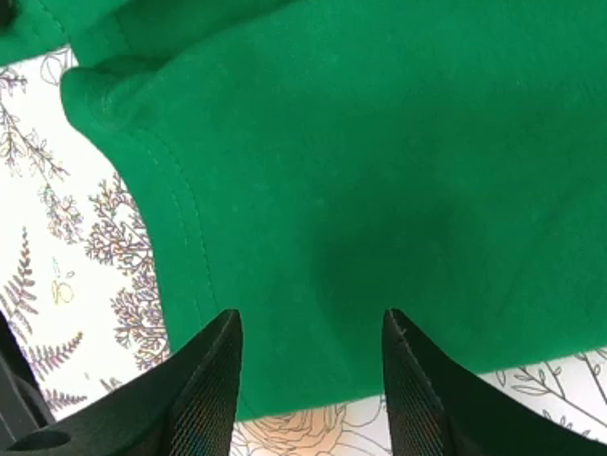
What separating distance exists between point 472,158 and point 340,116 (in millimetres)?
35

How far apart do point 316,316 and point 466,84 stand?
7.5cm

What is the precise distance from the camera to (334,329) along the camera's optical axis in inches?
7.00

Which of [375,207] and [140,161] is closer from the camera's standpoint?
[375,207]

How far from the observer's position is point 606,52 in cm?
13.0

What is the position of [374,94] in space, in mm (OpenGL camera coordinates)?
(17, 33, -155)

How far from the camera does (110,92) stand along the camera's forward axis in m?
0.173

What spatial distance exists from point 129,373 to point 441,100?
0.149 meters

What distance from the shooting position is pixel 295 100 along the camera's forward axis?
16.4 centimetres

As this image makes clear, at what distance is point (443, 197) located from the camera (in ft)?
0.510

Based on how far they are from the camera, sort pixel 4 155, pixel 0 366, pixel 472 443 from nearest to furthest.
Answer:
pixel 472 443
pixel 4 155
pixel 0 366

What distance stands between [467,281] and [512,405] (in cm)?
6.9

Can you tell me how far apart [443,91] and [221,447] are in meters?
0.092

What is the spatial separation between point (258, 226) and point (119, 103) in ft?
0.166

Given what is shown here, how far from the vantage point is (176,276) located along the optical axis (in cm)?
19.4

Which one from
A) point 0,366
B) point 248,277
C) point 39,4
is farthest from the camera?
point 0,366

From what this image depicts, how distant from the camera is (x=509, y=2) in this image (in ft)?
0.444

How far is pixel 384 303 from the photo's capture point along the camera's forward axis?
16.9cm

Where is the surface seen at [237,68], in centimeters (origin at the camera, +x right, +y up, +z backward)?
(-1.7, 4.2, -16.6)

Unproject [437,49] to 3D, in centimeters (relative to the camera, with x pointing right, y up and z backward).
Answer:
(3.1, 4.1, -14.5)

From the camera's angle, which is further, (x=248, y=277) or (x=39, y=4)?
(x=248, y=277)

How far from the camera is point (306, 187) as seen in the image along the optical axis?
0.171m

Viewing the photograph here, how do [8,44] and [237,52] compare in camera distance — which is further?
[237,52]
